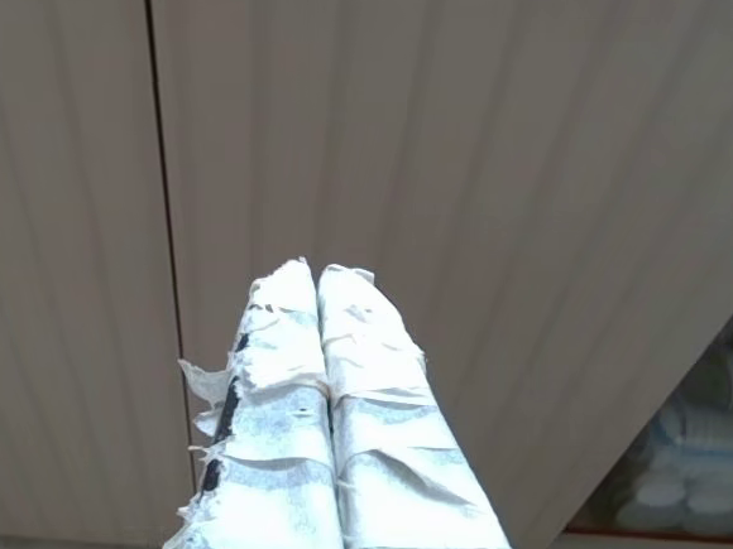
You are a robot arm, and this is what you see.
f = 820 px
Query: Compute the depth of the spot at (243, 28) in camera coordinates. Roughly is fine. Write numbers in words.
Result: Forty-four centimetres
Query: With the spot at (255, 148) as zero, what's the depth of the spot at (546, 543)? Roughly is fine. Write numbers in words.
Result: Forty-eight centimetres
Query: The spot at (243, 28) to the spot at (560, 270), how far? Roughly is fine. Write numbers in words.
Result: Twenty-nine centimetres
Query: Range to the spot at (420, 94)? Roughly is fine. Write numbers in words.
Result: Forty-eight centimetres
